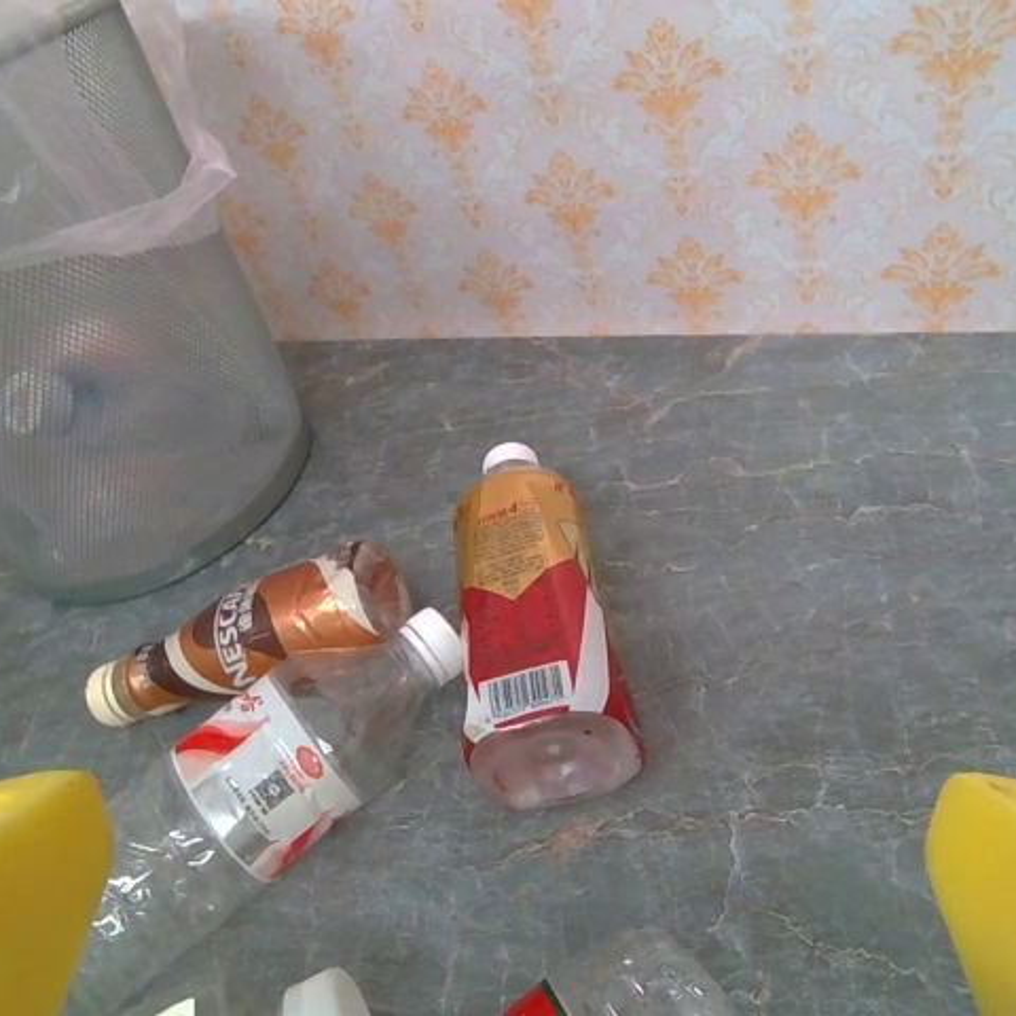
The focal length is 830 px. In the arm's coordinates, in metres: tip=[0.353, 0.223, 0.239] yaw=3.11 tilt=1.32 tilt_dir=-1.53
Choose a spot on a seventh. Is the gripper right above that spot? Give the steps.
Seventh: at (43, 394)
Where the gripper would land: below the picture
Gap right in the picture: about -0.260 m
Gap up in the picture: about 0.292 m
Picture right, in the arm's axes = (cos(yaw), sin(yaw)) = (cos(3.11), sin(3.11)) = (-1.000, 0.032)
Picture up, in the arm's axes = (-sin(yaw), cos(yaw)) = (-0.032, -1.000)
Move = gap right * picture right + gap up * picture up = -0.260 * (-1.000, 0.032) + 0.292 * (-0.032, -1.000) = (0.251, -0.300) m
Target = tip + move = (0.353, 0.223) + (0.251, -0.300) = (0.604, -0.077) m
Distance to move = sqrt(0.251^2 + (-0.300)^2) = 0.391 m
Lined up (within 0.02 m)? 0.391 >= 0.02, so no
